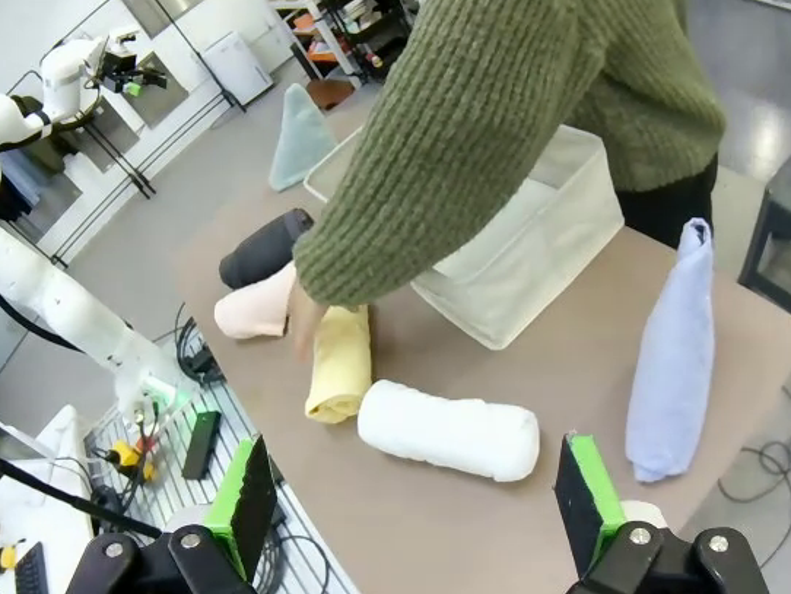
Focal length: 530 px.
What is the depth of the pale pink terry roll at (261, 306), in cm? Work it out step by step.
Real size ~ 9.9 cm
Opposite edges: (250, 284), (277, 336)
Apparent size = sqrt((277 - 250)**2 + (336 - 284)**2) = 59 px
Distance = focal length * real size / apparent size = 530 * 9.9 / 59 = 88.9 cm
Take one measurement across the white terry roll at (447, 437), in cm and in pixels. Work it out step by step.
Real size ~ 7.7 cm
Opposite edges: (442, 465), (455, 399)
Apparent size = sqrt((455 - 442)**2 + (465 - 399)**2) = 67 px
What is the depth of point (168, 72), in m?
3.854
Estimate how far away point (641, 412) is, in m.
0.505
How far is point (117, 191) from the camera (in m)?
4.025
